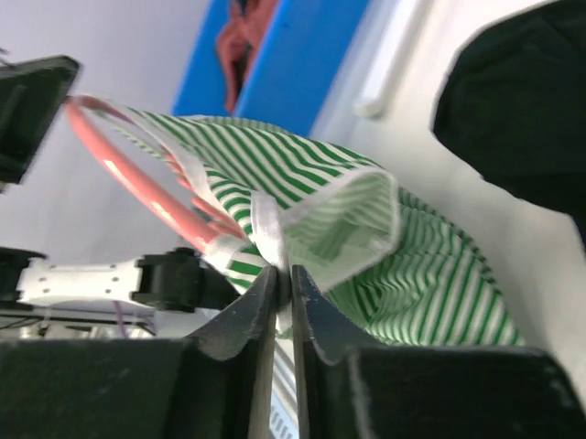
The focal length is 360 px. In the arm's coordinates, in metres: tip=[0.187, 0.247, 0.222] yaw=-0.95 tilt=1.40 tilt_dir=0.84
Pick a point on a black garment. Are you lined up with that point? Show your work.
Black garment: at (511, 110)
Going straight down, the gripper lands at: (473, 314)
Offset right in the picture ≈ 0.060 m
Offset up in the picture ≈ 0.133 m
Picture right, in the arm's axes = (cos(yaw), sin(yaw)) = (cos(-0.95), sin(-0.95)) = (0.582, -0.813)
Picture up, in the arm's axes = (-sin(yaw), cos(yaw)) = (0.813, 0.582)
Move = offset right × picture right + offset up × picture up = 0.060 × (0.582, -0.813) + 0.133 × (0.813, 0.582) = (0.143, 0.029) m
Target = tip + move = (0.187, 0.247) + (0.143, 0.029) = (0.330, 0.276) m
Distance to move = √(0.143² + 0.029²) = 0.146 m
Lined up (within 0.02 m)? 0.146 ≥ 0.02, so no
